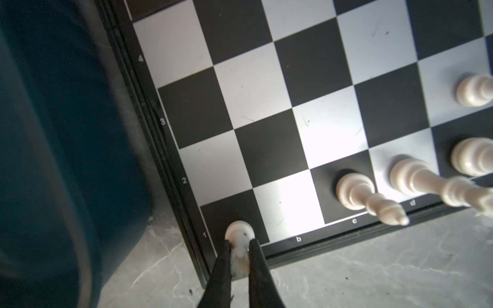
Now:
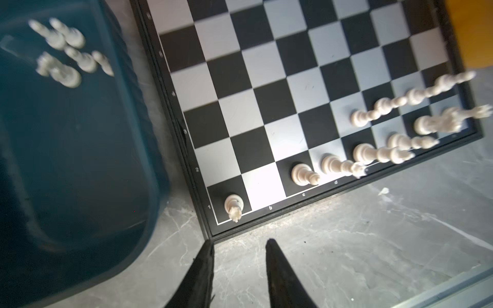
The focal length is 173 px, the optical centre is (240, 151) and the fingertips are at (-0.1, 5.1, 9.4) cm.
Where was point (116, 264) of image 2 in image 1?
out of view
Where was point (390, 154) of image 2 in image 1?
out of view
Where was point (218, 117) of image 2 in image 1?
[214, 96]
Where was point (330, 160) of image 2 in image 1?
[411, 170]
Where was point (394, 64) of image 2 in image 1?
out of view
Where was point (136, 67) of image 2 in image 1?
[89, 15]
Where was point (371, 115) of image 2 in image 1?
out of view
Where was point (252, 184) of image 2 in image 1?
[271, 204]
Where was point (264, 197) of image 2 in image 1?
[290, 223]
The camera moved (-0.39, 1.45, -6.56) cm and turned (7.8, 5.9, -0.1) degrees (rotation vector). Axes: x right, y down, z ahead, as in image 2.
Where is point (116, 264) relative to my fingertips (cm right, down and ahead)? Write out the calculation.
Match in image 1: out of view, so can't triangulate
Depth ~ 11.7 cm
Right of the camera ~ -8.4 cm
Down from the camera ~ 7.2 cm
From the fingertips = (right, down, depth) - fingertips = (-8.4, 7.2, 11.7) - (-0.1, 5.1, 9.4) = (-8.3, 2.1, 2.3) cm
Between the fingers? no
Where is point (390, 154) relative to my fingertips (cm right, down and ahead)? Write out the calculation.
Match in image 1: out of view, so can't triangulate
Depth ~ 14.1 cm
Right of the camera = (x - centre x) * depth / focal length = (390 - 240) * 14.1 / 173 = 12.2 cm
Down from the camera = (y - centre y) * depth / focal length = (154 - 151) * 14.1 / 173 = 0.2 cm
From the fingertips = (right, down, depth) - fingertips = (12.2, 0.2, 14.1) - (-0.1, 5.1, 9.4) = (12.3, -4.9, 4.7) cm
Between the fingers? no
